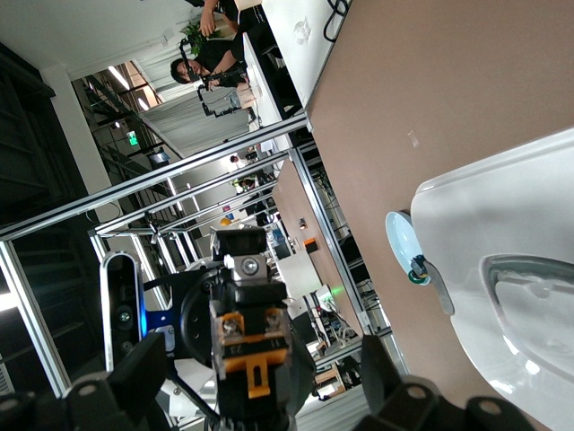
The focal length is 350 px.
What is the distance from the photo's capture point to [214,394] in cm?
25.9

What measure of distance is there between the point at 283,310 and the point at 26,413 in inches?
4.07

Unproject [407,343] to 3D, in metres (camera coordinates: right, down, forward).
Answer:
(0.402, 0.429, 1.172)

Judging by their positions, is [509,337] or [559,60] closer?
[509,337]

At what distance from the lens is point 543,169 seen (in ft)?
0.637

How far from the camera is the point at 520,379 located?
0.300 m

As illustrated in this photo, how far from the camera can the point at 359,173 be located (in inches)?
38.78

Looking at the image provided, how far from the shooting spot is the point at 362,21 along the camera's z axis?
634 mm

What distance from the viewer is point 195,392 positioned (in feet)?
0.872

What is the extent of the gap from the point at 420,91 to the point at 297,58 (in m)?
0.665

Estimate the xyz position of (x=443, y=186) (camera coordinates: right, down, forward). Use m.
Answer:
(0.133, -0.026, 0.298)

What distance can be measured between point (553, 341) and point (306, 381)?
0.597ft

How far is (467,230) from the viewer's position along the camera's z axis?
0.936ft

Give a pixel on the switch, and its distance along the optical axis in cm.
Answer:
(252, 347), 15.8 cm

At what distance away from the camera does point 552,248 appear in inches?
8.25

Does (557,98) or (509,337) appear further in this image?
(557,98)

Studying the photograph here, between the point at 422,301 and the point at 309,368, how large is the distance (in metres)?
0.697

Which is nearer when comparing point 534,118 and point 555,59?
point 555,59
